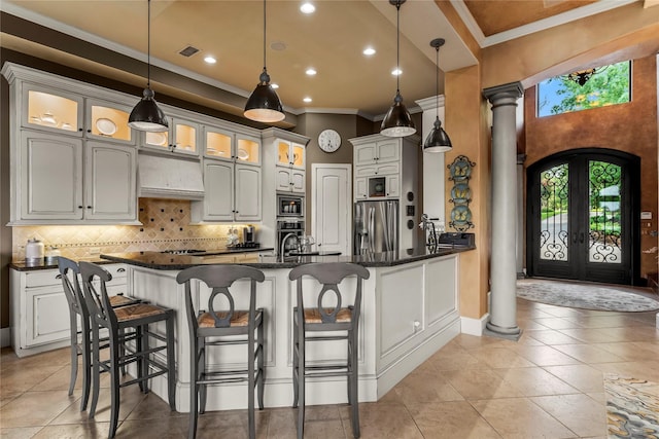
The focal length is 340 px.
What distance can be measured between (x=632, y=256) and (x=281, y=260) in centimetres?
778

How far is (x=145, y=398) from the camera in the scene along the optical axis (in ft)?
8.30

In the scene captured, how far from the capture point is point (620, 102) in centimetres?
705

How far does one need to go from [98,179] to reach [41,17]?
1.64m

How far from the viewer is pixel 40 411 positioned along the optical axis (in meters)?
2.34

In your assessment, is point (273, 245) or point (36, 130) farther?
point (273, 245)

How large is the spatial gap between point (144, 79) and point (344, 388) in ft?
13.9

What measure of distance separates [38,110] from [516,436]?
196 inches

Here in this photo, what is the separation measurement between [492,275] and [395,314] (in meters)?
1.76

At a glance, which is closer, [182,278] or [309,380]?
[182,278]

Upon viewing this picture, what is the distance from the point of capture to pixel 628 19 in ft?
10.3

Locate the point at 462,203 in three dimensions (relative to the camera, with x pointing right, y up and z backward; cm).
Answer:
(155, 19, -399)

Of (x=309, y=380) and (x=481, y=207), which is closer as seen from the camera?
(x=309, y=380)

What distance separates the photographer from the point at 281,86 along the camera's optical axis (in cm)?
520

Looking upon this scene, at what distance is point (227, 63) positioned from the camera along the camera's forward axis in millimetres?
4414

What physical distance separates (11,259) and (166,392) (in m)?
2.51

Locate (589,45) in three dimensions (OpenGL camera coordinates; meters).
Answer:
(2.52, 1.68, -3.32)

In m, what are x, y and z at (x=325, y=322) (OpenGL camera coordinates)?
(-0.02, -0.64, -2.15)

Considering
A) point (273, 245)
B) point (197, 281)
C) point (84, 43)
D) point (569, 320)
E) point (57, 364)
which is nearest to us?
point (197, 281)

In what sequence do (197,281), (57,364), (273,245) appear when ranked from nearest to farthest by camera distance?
1. (197,281)
2. (57,364)
3. (273,245)

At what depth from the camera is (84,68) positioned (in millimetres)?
3955

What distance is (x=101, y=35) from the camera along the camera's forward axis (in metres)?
3.77

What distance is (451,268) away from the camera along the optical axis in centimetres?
389
